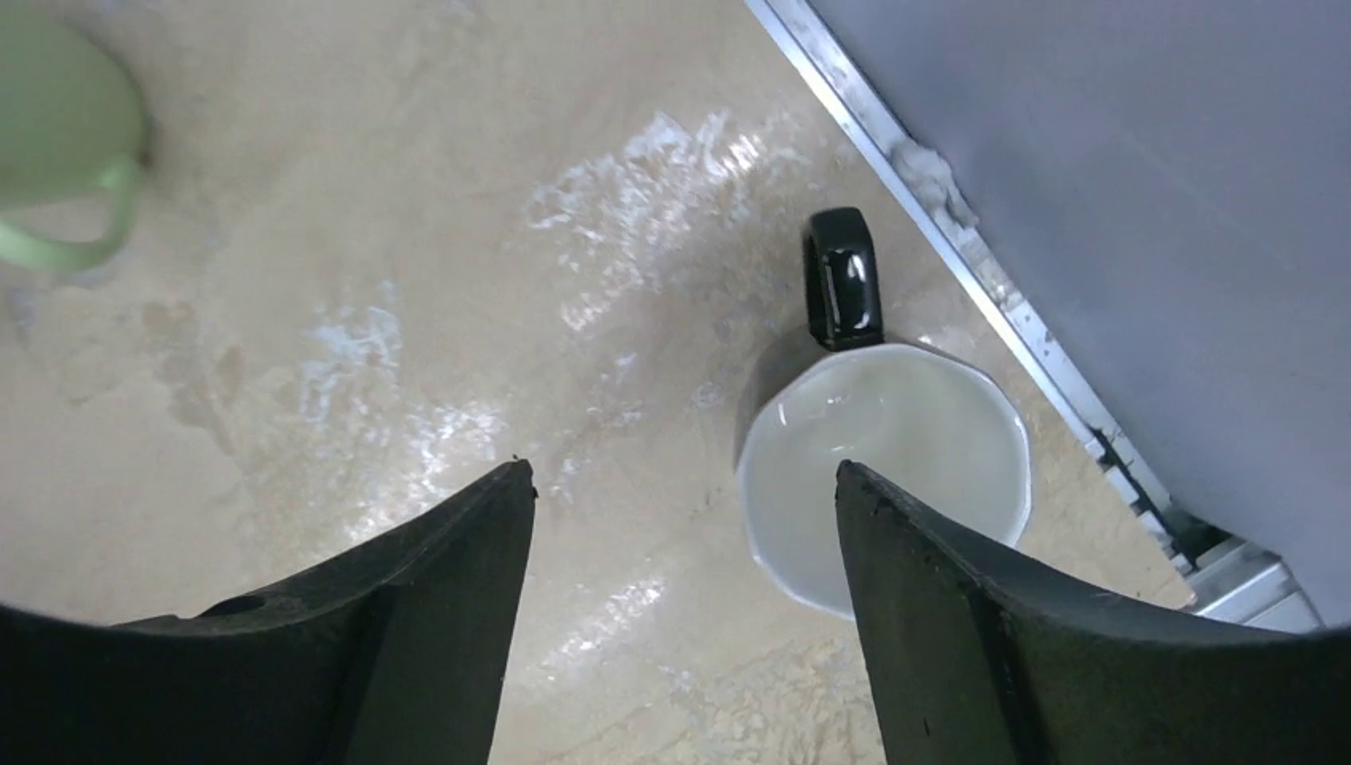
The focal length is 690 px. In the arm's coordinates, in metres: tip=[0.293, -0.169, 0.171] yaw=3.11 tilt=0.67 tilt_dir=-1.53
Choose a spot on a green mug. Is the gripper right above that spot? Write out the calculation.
Green mug: at (72, 115)
Going straight down, the gripper lands at: (702, 399)
Offset right in the picture ≈ -0.223 m
Offset up in the picture ≈ 0.109 m
Picture right, in the arm's axes = (cos(yaw), sin(yaw)) = (cos(3.11), sin(3.11)) = (-1.000, 0.032)
Picture up, in the arm's axes = (-sin(yaw), cos(yaw)) = (-0.032, -1.000)
Move = offset right × picture right + offset up × picture up = -0.223 × (-1.000, 0.032) + 0.109 × (-0.032, -1.000) = (0.220, -0.116) m
New position = tip + move = (0.293, -0.169) + (0.220, -0.116) = (0.513, -0.285) m
Length of the move = √(0.220² + (-0.116)²) = 0.249 m
Lined up (within 0.02 m)? 0.249 ≥ 0.02, so no
